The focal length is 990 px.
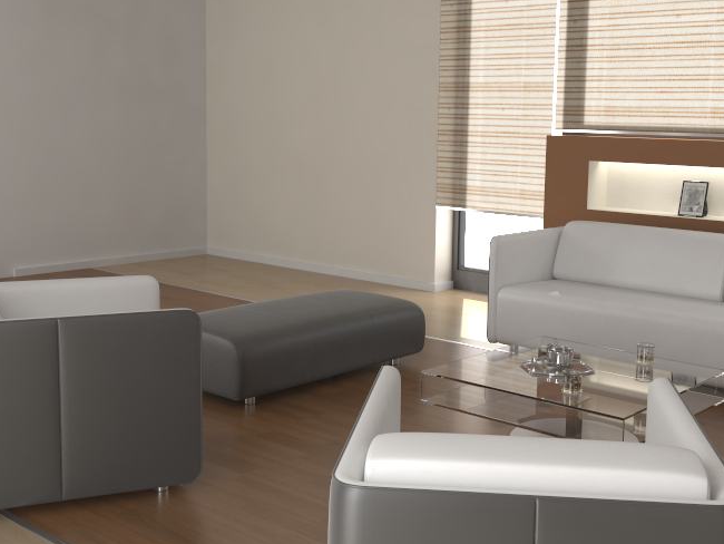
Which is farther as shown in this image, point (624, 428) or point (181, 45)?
point (181, 45)

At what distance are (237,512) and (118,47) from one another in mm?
5865

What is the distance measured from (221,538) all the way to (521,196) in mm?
4200

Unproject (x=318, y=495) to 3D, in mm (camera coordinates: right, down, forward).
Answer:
(-152, 777, 3475)

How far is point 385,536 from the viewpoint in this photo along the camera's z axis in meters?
1.79

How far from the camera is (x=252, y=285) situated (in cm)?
758

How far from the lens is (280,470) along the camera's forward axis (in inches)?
146

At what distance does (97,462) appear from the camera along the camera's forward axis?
3311 mm

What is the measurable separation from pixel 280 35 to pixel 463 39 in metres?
1.95

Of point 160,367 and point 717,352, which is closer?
point 160,367

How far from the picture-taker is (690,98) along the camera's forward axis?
19.3 ft

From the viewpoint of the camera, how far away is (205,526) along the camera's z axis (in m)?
3.22

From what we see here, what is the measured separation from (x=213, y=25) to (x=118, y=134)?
1348 millimetres

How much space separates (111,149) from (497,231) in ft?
11.0

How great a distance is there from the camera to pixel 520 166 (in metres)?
6.77

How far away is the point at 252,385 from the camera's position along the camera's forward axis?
440cm

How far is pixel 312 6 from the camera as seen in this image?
7985 millimetres

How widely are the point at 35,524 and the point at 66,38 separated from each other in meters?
5.57

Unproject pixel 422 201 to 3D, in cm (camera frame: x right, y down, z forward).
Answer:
(46, -53, 742)

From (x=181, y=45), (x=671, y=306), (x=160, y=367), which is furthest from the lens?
(x=181, y=45)

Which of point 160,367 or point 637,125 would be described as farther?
point 637,125

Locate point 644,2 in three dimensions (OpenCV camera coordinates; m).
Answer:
(1.75, -1.67, 6.02)

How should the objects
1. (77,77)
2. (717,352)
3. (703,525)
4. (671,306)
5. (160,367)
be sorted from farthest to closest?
(77,77) → (671,306) → (717,352) → (160,367) → (703,525)
